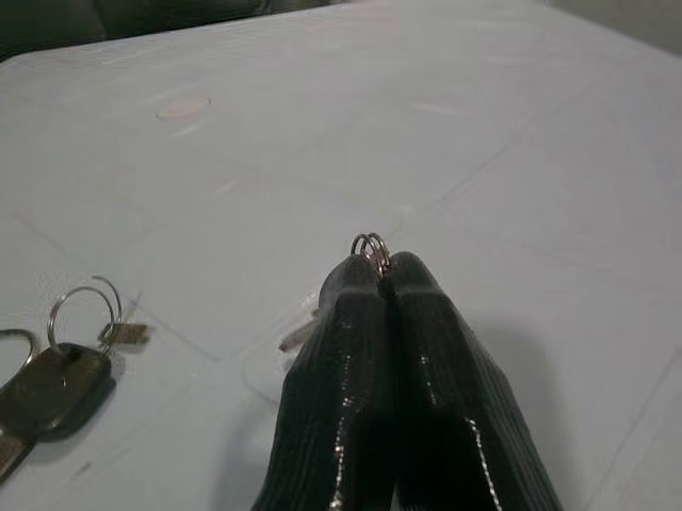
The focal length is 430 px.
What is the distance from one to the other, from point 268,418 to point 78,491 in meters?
0.06

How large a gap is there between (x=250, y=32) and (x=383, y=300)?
67.8 cm

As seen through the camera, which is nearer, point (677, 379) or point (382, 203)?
point (677, 379)

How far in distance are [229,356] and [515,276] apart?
11.4cm

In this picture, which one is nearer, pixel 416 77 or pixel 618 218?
pixel 618 218

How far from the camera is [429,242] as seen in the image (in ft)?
0.64

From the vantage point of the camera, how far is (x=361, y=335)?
0.219 feet

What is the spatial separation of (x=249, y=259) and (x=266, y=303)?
0.03 meters

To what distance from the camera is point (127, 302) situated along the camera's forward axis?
18.8cm

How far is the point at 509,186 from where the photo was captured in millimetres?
221

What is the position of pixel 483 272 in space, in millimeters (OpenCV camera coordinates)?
(59, 8, 175)

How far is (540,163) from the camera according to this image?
0.770ft

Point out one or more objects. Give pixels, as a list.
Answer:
- ring (372,247)

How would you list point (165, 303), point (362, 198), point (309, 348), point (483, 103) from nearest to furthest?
point (309, 348) < point (165, 303) < point (362, 198) < point (483, 103)

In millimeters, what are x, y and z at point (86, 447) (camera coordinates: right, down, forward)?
(-81, 63, 138)

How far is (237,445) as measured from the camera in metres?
0.13

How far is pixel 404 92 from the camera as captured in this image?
0.35 meters

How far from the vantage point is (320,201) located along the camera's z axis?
23.4 centimetres
